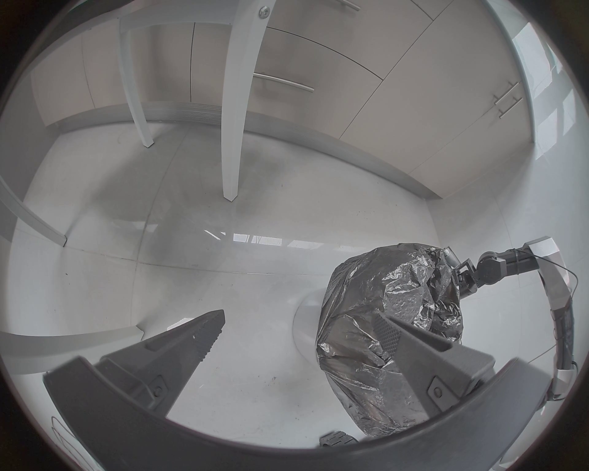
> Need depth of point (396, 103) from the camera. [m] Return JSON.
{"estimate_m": 0.313}
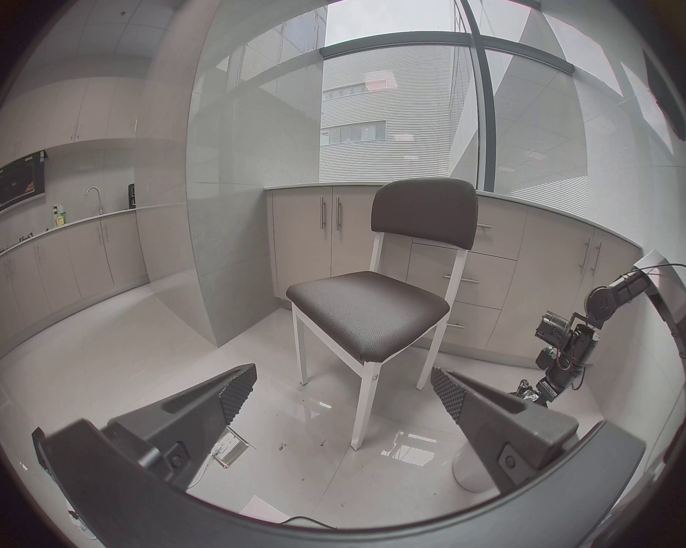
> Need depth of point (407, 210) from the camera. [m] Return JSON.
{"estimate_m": 0.602}
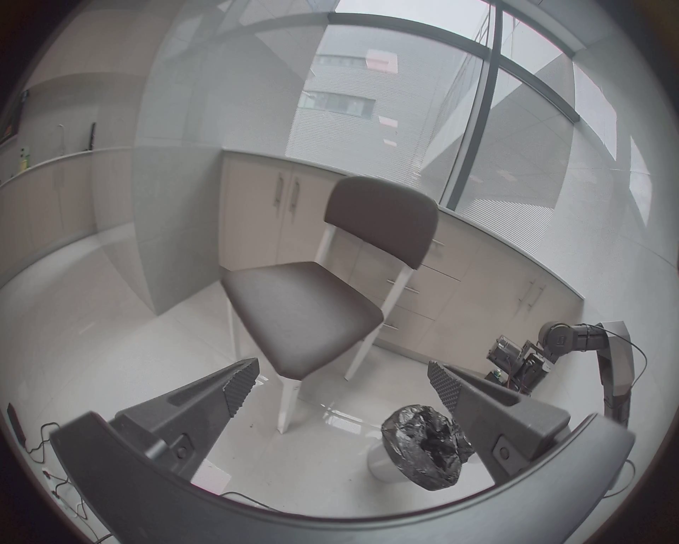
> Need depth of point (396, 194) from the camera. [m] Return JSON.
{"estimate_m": 0.487}
